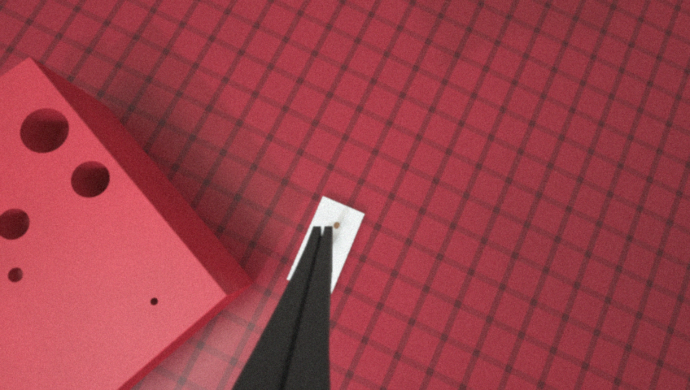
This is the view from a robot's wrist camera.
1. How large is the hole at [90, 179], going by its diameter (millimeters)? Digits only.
21
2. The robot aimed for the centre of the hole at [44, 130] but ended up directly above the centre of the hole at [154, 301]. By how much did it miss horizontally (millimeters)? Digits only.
117
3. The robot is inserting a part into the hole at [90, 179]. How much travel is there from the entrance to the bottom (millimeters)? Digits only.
32
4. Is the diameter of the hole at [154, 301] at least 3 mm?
yes
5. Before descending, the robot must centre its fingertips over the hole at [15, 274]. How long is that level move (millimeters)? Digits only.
166
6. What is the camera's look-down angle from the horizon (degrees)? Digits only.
81
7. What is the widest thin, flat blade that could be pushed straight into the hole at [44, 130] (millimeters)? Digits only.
27
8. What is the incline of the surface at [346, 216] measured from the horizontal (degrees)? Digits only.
0
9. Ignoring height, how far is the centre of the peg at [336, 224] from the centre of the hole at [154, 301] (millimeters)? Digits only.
111
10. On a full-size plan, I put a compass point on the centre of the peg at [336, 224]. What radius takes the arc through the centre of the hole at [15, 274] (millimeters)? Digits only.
178
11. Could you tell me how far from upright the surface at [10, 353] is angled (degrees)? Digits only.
90
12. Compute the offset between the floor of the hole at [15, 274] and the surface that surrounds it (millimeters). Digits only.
6
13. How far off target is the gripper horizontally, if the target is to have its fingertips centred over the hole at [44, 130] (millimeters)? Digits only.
173
